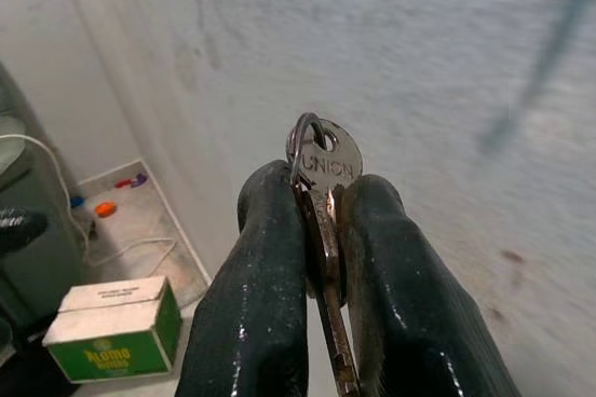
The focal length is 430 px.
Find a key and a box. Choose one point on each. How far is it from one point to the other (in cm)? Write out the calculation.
Key: at (325, 161), depth: about 10.8 cm
Box: at (116, 332), depth: about 94.7 cm
Gap across the image: about 53.0 cm
Depth gap = 94.7 - 10.8 = 83.9 cm
Distance = sqrt(gap across the image^2 + depth gap^2) = sqrt(53.0^2 + 83.9^2) = 99.2 cm
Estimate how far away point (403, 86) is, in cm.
14.2
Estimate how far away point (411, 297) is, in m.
0.061
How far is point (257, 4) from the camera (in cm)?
21.7
